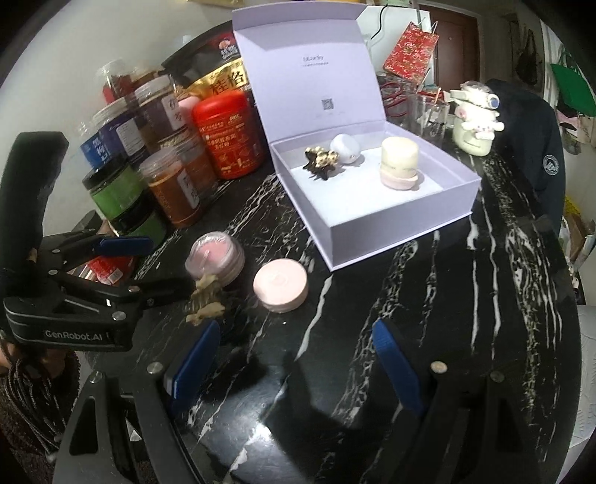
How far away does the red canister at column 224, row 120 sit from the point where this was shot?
30.3 cm
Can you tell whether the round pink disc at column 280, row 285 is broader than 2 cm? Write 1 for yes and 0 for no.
1
